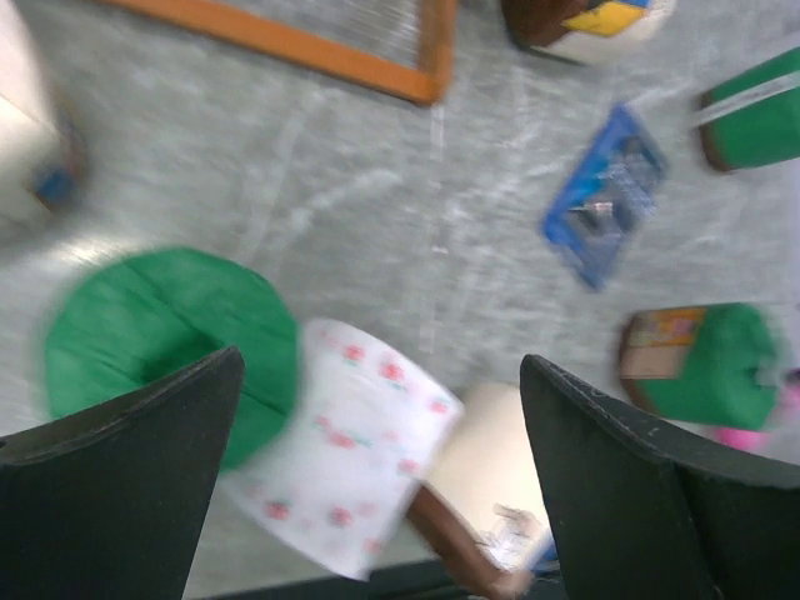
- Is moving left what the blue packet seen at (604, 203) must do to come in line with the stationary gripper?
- Yes.
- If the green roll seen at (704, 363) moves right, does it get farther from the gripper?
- Yes.
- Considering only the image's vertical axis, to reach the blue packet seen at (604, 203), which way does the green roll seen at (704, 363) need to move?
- Up.
